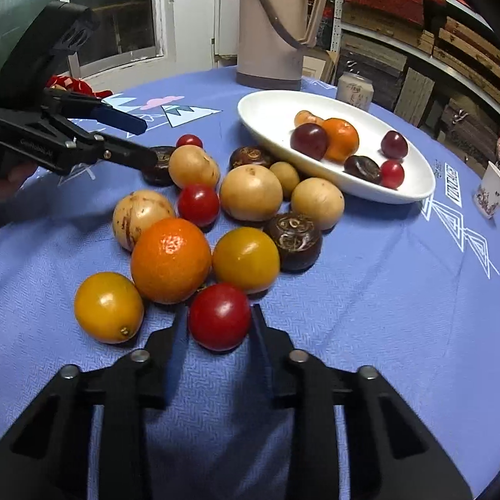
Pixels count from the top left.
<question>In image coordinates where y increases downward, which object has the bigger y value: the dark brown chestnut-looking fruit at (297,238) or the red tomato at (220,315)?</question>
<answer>The red tomato</answer>
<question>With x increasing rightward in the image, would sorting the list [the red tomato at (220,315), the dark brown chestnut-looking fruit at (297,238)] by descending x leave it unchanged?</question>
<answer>No</answer>
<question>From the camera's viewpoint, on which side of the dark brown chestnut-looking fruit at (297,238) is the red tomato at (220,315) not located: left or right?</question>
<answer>Right</answer>
